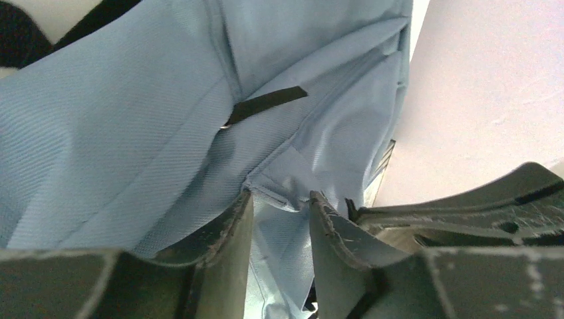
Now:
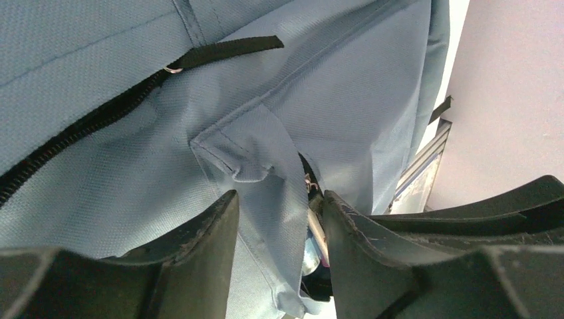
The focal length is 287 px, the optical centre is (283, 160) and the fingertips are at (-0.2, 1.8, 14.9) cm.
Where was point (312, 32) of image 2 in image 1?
[319, 80]
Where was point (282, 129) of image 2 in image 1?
[307, 165]
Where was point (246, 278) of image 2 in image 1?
[247, 292]
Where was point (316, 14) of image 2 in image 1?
[322, 66]
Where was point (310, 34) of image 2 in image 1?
[318, 82]
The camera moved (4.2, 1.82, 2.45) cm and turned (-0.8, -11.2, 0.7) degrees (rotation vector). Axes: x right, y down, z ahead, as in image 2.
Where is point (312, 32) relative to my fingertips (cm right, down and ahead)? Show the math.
In image 1: (319, 80)
Lens distortion: small
Without the rotation = (319, 80) rotated by (0.8, 11.2, -0.7) degrees = (377, 71)
Parallax in x = 377 − 312 = 65 px
Pixels from centre = 377 − 283 = 94 px
Depth = (focal length × move right − pixels from centre × move ahead) ÷ parallax = (287 × 4.2 − 94 × 2.45) ÷ 65 = (1205.4 − 230.3) ÷ 65 = 975.1 ÷ 65 = 15.0 cm
Right of the camera = (x − centre x) × depth ÷ focal length = (312 − 283) × 15.0 ÷ 287 = 1.5 cm
Down from the camera = (y − centre y) × depth ÷ focal length = (32 − 160) × 15.0 ÷ 287 = -6.7 cm
From the fingertips = (right, down, depth) − fingertips = (1.5, -6.7, 15.0) − (-0.2, 1.8, 14.9) = (1.7, -8.5, 0.1) cm
Between the fingers? no
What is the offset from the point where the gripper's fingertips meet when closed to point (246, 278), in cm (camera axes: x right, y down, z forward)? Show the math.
In image 1: (247, 292)
Lens distortion: small
Without the rotation = (247, 292) rotated by (0.8, 11.2, -0.7) degrees = (305, 287)
Parallax in x = 305 − 246 = 59 px
Pixels from centre = 305 − 283 = 22 px
Depth = (focal length × move right − pixels from centre × move ahead) ÷ parallax = (287 × 4.2 − 22 × 2.45) ÷ 59 = (1205.4 − 53.9) ÷ 59 = 1151.5 ÷ 59 = 19.5 cm
Right of the camera = (x − centre x) × depth ÷ focal length = (246 − 283) × 19.5 ÷ 287 = -2.5 cm
Down from the camera = (y − centre y) × depth ÷ focal length = (278 − 160) × 19.5 ÷ 287 = 8.0 cm
From the fingertips = (right, down, depth) − fingertips = (-2.5, 8.0, 19.5) − (-0.2, 1.8, 14.9) = (-2.3, 6.2, 4.6) cm
Between the fingers? no
